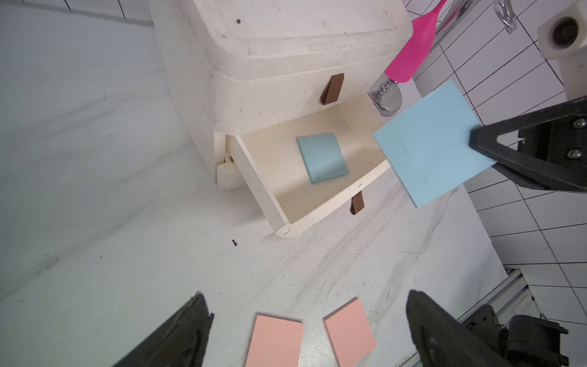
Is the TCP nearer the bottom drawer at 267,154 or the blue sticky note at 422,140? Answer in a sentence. Given the bottom drawer and the blue sticky note at 422,140, the closer one to the gripper is the blue sticky note.
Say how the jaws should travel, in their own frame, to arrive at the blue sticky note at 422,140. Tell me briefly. Shift 0.100 m right, 0.041 m up and 0.106 m forward.
